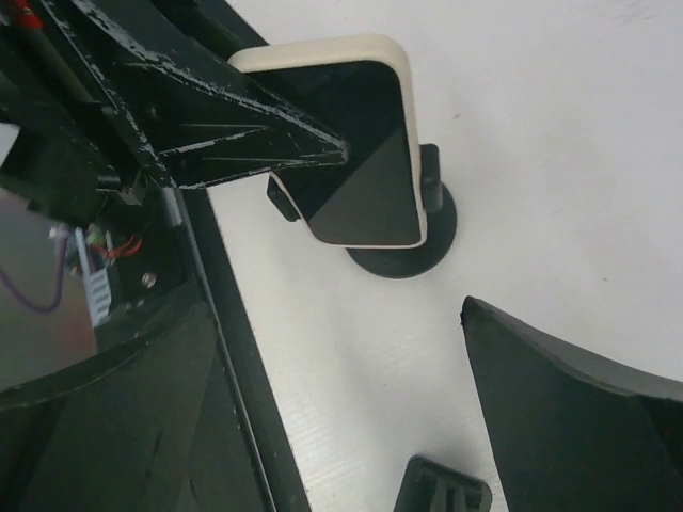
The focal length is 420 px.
- Now find how far the black screen at (363, 148) is from the black phone stand at (397, 262). [cm]
- Roughly 20.6 centimeters
- Relative to the camera, is the black phone stand at (397, 262) nearer than the black screen at (363, 148)? Answer yes or no.
- No
- What depth would a depth sensor at the camera report for pixel (470, 478) in cm?
- Roughly 33.4 centimeters
- Pixel (470, 478) and pixel (567, 411): distance in cm?
- Roughly 29.9 centimeters
- Is pixel (272, 65) or is pixel (395, 444) the farther one from the camera?
- Pixel (395, 444)
- the depth at pixel (537, 219) in cm?
- Roughly 38.0 centimeters
- Quick one: depth of pixel (535, 269) in cm?
- Roughly 37.0 centimeters
- which one closer to camera, pixel (567, 411) or pixel (370, 241)?
- Pixel (567, 411)
